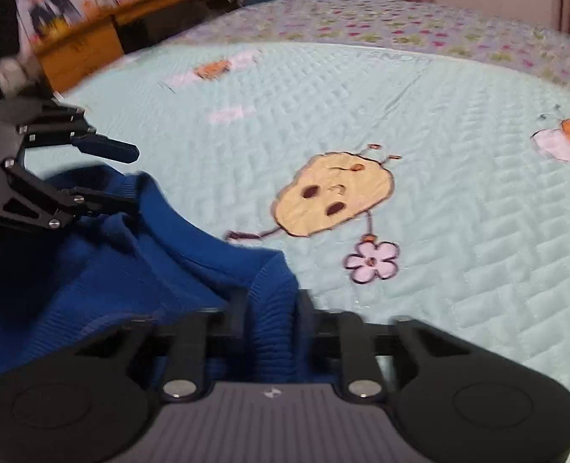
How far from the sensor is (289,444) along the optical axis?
1.71 inches

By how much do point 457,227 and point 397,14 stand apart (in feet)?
2.790

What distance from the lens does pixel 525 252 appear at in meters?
0.155

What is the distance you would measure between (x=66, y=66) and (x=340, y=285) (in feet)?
5.126

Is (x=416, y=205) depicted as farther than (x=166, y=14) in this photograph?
No

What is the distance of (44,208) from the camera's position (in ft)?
0.487

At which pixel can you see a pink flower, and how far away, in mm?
(371, 261), 174 mm

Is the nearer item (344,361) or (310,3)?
(344,361)

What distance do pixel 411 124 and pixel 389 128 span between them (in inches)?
0.95

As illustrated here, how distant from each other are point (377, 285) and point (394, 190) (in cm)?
8.0

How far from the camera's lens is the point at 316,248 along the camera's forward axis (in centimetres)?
18.7

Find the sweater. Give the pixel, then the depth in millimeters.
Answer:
(273,327), 114 millimeters

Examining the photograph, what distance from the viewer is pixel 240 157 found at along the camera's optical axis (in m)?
0.271

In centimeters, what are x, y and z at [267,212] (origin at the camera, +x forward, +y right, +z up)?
(21.7, -1.2, 1.3)

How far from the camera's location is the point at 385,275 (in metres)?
0.166

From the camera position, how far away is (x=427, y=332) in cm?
8.1

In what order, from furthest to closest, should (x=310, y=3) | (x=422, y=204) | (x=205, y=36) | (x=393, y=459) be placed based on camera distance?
1. (x=310, y=3)
2. (x=205, y=36)
3. (x=422, y=204)
4. (x=393, y=459)

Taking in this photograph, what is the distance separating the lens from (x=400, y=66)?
0.384m

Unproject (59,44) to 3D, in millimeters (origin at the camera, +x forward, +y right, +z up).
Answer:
(960, -1017, 842)

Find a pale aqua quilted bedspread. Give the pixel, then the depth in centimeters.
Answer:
(463, 221), 18.0 centimeters

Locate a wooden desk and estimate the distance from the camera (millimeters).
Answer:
(104,27), 1113 millimeters
